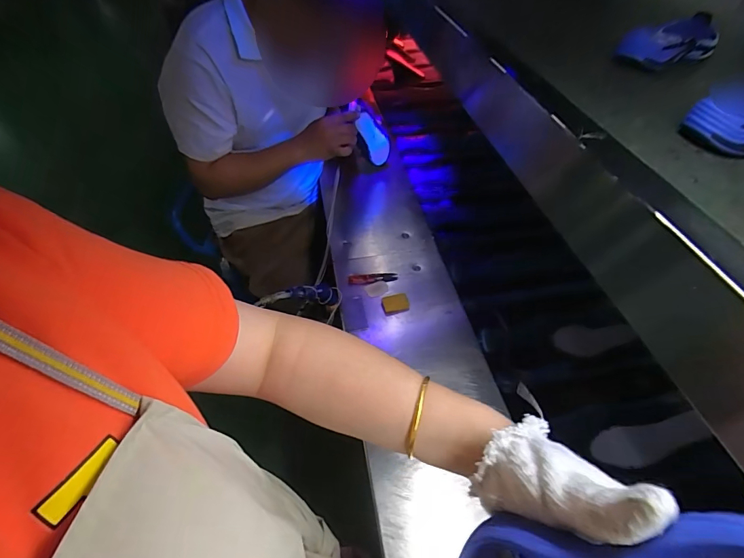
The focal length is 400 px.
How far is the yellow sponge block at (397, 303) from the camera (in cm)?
79.4
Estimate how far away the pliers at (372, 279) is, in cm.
84.2
